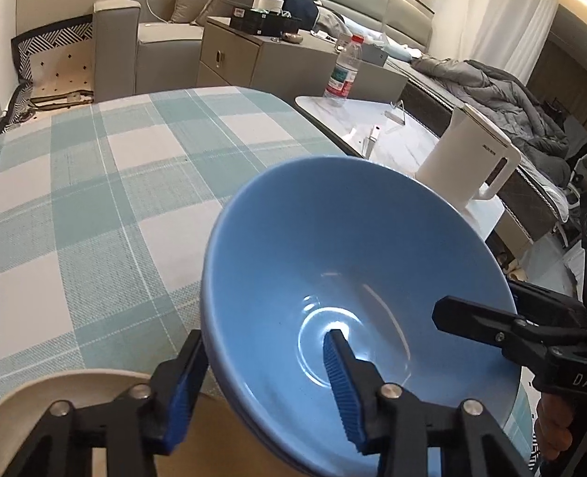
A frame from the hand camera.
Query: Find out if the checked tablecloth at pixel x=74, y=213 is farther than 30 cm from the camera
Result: No.
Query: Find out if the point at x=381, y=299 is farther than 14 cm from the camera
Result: Yes.
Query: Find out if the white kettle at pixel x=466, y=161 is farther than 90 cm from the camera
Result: No.
